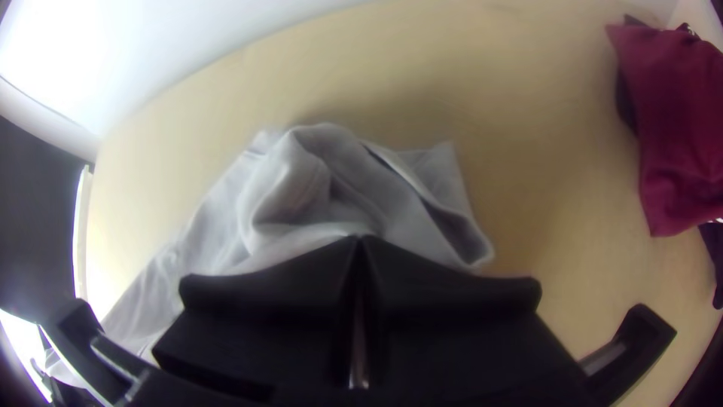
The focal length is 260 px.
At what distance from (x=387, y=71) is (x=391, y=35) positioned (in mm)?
43

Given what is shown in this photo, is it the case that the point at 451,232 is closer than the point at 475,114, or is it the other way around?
the point at 451,232

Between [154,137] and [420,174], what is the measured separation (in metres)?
0.37

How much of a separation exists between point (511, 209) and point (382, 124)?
0.11 m

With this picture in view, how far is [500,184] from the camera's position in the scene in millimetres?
149

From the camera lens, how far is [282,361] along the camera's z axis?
34mm

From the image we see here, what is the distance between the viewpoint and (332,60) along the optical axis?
217 mm

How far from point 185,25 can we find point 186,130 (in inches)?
8.28

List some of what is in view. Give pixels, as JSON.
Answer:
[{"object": "t-shirt", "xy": [302, 182]}]

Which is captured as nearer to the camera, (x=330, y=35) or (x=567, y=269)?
(x=567, y=269)

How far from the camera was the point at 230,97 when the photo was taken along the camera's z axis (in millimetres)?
248

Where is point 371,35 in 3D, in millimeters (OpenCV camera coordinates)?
(9, -125, 214)

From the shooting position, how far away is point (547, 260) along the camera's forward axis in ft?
0.41

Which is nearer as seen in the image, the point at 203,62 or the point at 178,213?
the point at 178,213

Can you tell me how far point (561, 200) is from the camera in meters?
0.13

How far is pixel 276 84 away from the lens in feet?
0.75

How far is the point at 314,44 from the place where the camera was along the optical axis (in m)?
0.23

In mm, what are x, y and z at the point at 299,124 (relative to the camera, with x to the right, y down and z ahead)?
(-52, -40, 207)
